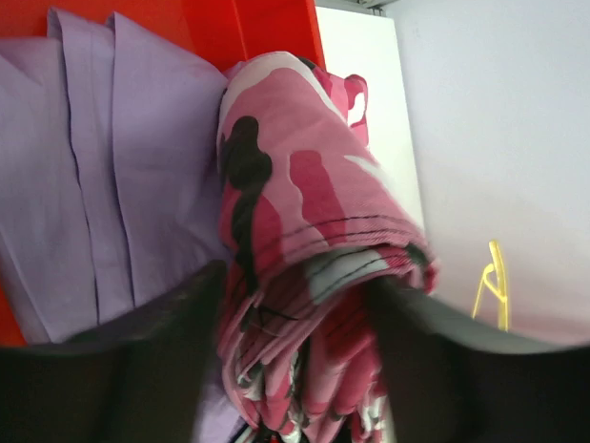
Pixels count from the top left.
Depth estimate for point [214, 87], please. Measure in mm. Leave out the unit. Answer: 272
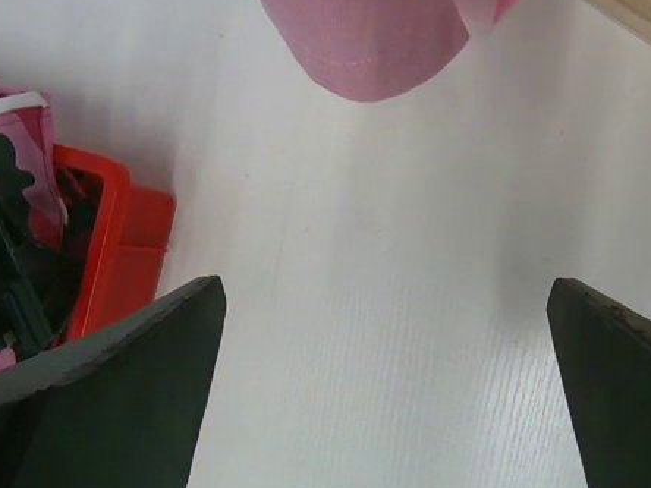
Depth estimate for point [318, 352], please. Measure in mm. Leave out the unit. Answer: 419
